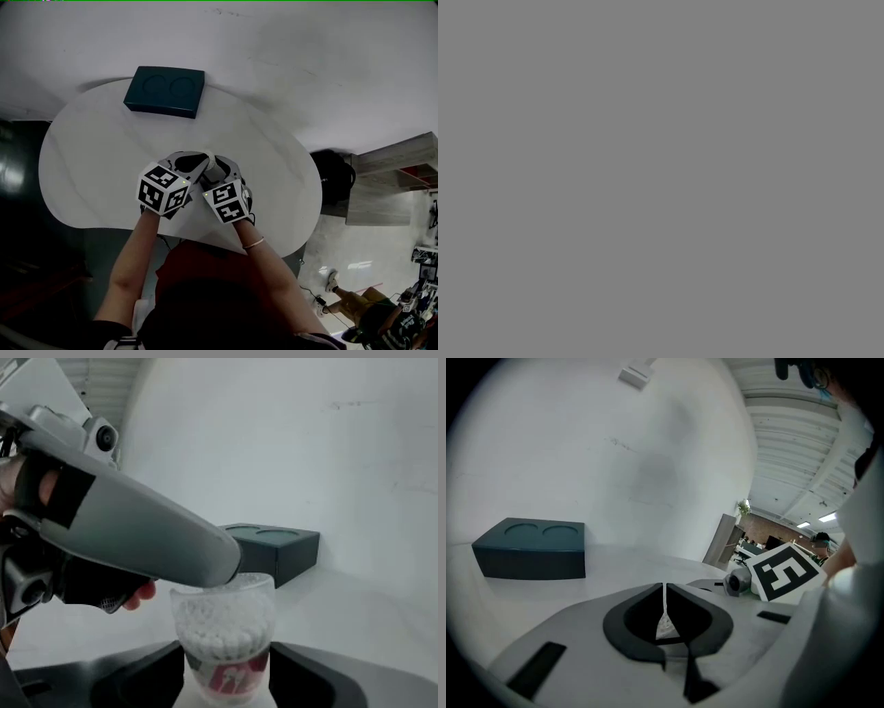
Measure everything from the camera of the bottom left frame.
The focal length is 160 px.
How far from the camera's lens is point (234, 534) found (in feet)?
1.054

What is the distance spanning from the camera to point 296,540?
0.803 ft

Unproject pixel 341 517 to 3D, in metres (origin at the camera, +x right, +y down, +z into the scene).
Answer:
(0.222, -0.036, 0.258)

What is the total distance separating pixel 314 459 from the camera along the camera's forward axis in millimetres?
286

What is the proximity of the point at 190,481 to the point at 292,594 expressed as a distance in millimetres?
620

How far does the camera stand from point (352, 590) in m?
0.204

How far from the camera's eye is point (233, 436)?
45.7 cm

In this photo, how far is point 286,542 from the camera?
232mm

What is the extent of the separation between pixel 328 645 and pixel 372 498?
0.796 feet

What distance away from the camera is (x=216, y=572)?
0.061 m

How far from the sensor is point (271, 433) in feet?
1.165

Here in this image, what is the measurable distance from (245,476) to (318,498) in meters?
0.211

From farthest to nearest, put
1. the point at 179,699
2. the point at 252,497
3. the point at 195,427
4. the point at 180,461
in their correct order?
the point at 180,461
the point at 195,427
the point at 252,497
the point at 179,699

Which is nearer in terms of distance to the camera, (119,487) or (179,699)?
(119,487)

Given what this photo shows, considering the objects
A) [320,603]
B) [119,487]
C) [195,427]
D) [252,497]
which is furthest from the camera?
[195,427]

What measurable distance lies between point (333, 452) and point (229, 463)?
0.300 metres

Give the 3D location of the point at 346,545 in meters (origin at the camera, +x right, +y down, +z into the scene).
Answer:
(0.233, 0.017, 0.254)

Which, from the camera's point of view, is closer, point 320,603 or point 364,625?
point 364,625

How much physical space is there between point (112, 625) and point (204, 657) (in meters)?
0.176

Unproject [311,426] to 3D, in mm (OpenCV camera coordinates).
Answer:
(179, -219, 277)

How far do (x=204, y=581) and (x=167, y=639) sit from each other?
13.6 centimetres

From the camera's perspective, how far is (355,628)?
13.1cm

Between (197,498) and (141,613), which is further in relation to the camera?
(197,498)
